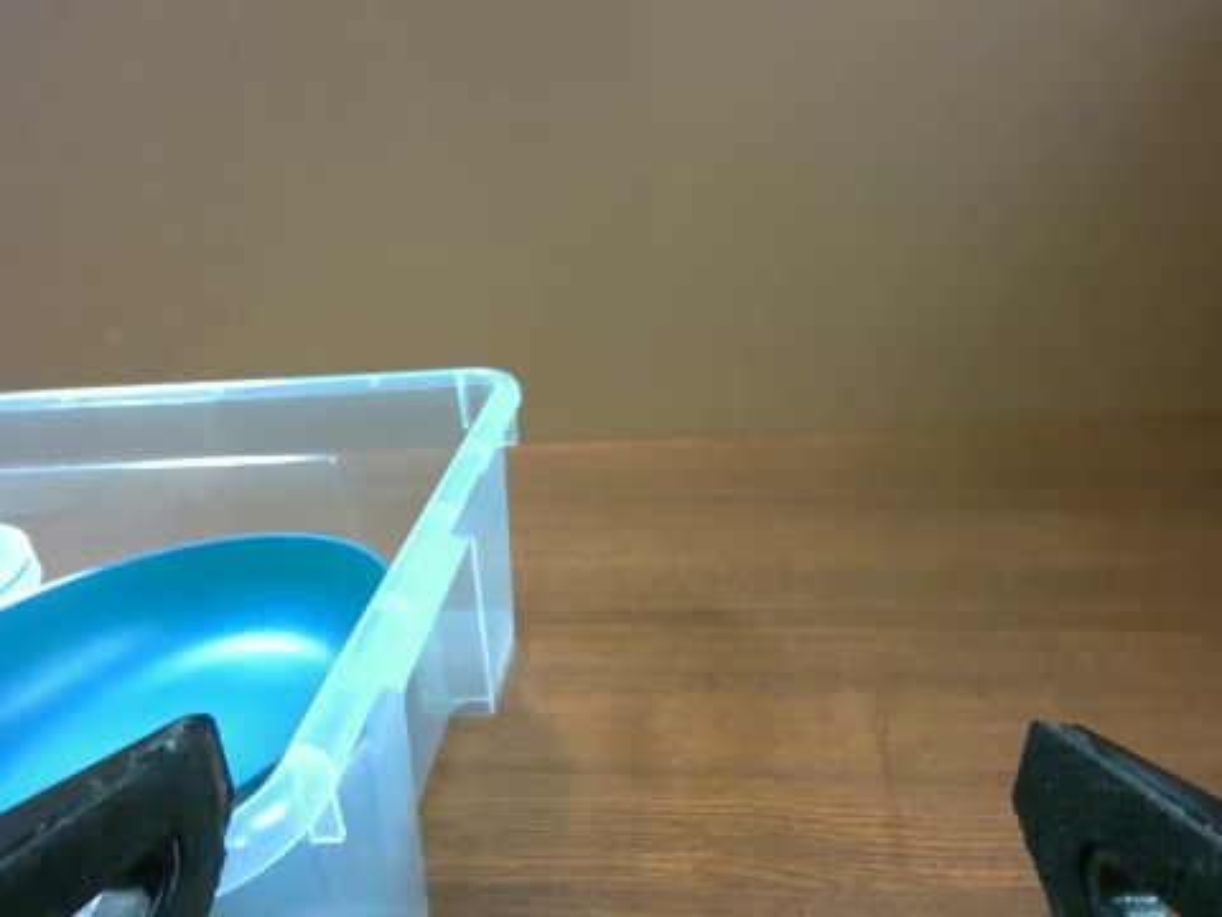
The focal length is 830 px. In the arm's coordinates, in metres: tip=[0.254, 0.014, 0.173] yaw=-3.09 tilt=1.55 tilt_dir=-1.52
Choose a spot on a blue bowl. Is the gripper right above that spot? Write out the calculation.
Blue bowl: at (202, 627)
Spot straight below the gripper: below the picture
Error right in the picture ≈ -0.213 m
Error up in the picture ≈ 0.232 m
Picture right, in the arm's axes = (cos(yaw), sin(yaw)) = (cos(-3.09), sin(-3.09)) = (-0.999, -0.052)
Picture up, in the arm's axes = (-sin(yaw), cos(yaw)) = (0.052, -0.999)
Move = error right × picture right + error up × picture up = -0.213 × (-0.999, -0.052) + 0.232 × (0.052, -0.999) = (0.225, -0.221) m
New position = tip + move = (0.254, 0.014) + (0.225, -0.221) = (0.479, -0.207) m
Distance to move = √(0.225² + (-0.221)²) = 0.315 m
Lined up (within 0.02 m)? 0.315 ≥ 0.02, so no
